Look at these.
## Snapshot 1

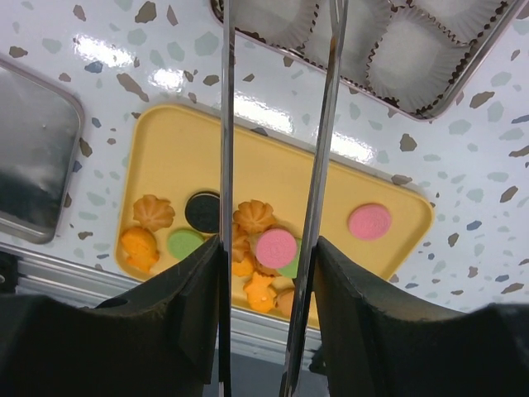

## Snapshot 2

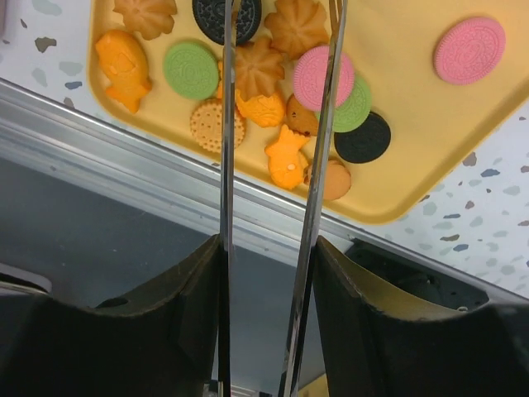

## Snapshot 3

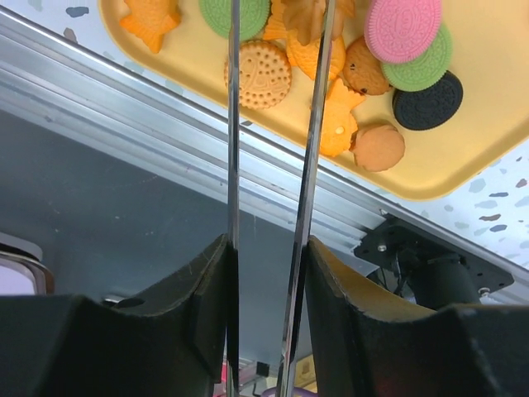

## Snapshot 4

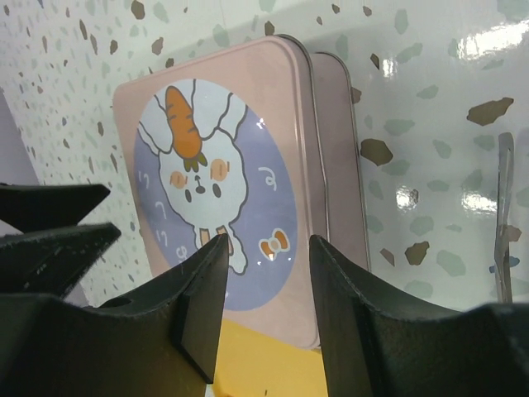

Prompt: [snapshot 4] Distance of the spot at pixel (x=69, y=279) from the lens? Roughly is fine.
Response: The spot at pixel (x=69, y=279) has a depth from the camera of 0.22 meters.

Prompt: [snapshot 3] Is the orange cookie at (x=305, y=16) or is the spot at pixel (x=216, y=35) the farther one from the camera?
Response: Between the spot at pixel (x=216, y=35) and the orange cookie at (x=305, y=16), the one that lies farther from the camera is the spot at pixel (x=216, y=35).

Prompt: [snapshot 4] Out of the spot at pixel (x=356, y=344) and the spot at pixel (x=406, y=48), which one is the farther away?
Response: Of the pair the spot at pixel (x=356, y=344) and the spot at pixel (x=406, y=48), the one farther out is the spot at pixel (x=406, y=48).

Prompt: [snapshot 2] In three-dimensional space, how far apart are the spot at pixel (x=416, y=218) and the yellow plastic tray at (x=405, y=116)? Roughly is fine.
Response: Measured in 3D, the distance from the spot at pixel (x=416, y=218) to the yellow plastic tray at (x=405, y=116) is 0.12 meters.

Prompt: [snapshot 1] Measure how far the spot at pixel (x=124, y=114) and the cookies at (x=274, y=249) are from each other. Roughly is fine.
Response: In the real scene, the spot at pixel (x=124, y=114) and the cookies at (x=274, y=249) are separated by 0.19 meters, point to point.

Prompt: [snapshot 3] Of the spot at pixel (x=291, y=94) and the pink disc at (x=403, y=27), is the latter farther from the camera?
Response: no

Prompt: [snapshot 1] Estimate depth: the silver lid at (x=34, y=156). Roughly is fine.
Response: The silver lid at (x=34, y=156) has a depth from the camera of 0.31 meters.

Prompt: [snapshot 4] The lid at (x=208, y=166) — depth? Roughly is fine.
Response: Relative to the camera, the lid at (x=208, y=166) sits at a depth of 0.21 meters.

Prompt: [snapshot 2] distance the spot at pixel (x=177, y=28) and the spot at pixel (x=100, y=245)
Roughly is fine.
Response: The distance from the spot at pixel (x=177, y=28) to the spot at pixel (x=100, y=245) is 0.29 meters.

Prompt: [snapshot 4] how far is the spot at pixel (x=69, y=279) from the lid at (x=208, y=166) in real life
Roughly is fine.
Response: The lid at (x=208, y=166) and the spot at pixel (x=69, y=279) are 0.12 meters apart.

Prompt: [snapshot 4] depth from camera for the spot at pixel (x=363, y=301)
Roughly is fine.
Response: Looking through the camera, the spot at pixel (x=363, y=301) is about 0.07 meters away.

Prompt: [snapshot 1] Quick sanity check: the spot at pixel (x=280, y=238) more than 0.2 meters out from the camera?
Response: yes

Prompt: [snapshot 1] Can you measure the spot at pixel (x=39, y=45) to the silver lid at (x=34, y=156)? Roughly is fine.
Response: The straight-line distance between the spot at pixel (x=39, y=45) and the silver lid at (x=34, y=156) is 0.11 meters.

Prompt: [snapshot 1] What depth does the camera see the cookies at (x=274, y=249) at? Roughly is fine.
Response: The depth at the cookies at (x=274, y=249) is 0.34 meters.

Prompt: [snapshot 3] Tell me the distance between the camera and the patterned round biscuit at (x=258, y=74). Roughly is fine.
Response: Judging by eye, the patterned round biscuit at (x=258, y=74) is 0.22 meters from the camera.

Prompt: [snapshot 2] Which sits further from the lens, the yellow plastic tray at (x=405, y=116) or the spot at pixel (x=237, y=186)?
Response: Checking the spot at pixel (x=237, y=186) against the yellow plastic tray at (x=405, y=116), the farther from the camera turns out to be the spot at pixel (x=237, y=186).

